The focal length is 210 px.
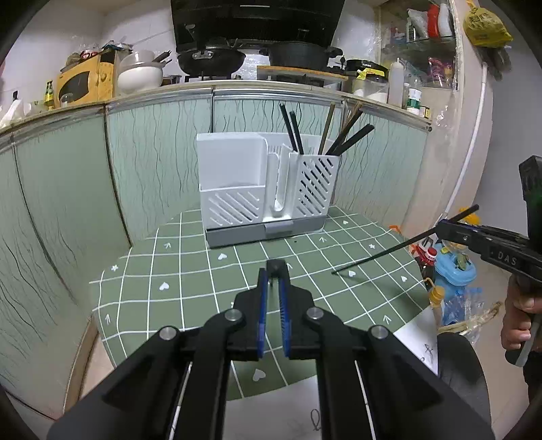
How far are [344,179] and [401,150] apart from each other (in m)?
0.298

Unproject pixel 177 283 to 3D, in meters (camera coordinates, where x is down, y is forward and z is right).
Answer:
(0.086, 0.278, -0.138)

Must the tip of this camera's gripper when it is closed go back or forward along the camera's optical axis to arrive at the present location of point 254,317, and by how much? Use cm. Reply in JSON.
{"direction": "back", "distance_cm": 5.0}

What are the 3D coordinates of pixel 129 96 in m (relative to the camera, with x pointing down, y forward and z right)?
(-0.465, 0.514, -0.514)

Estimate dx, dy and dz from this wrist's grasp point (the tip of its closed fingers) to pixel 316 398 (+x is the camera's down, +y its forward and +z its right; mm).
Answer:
(147, 27, 48)

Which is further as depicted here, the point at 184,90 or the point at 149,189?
the point at 149,189

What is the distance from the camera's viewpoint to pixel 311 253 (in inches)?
14.37

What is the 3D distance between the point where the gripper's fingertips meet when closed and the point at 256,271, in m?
0.191

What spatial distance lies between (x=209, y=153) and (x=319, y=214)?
0.768ft

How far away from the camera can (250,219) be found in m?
0.357

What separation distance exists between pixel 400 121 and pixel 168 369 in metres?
0.920

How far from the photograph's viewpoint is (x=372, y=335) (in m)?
0.063

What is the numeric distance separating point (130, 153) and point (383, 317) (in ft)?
2.939

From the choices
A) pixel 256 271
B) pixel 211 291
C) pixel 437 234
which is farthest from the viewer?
pixel 256 271

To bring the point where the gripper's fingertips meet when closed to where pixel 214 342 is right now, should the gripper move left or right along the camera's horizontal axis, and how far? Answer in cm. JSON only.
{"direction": "left", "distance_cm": 2.0}

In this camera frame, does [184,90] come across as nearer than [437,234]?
No

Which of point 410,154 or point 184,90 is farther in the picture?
point 410,154

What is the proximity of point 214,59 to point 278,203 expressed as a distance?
75.1 centimetres

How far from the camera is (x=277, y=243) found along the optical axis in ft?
1.248

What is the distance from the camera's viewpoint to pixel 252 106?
60.5 centimetres

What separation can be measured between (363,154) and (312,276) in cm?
59.0

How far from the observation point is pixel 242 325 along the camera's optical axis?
75mm

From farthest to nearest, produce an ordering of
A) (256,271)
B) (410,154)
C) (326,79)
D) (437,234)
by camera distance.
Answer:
(326,79) > (410,154) > (256,271) > (437,234)

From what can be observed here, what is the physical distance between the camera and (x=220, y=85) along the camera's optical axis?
1.844ft

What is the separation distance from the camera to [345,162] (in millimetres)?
716

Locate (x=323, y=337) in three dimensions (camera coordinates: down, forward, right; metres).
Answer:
(0.040, 0.065, 0.019)

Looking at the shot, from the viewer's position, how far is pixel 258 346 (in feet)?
0.219
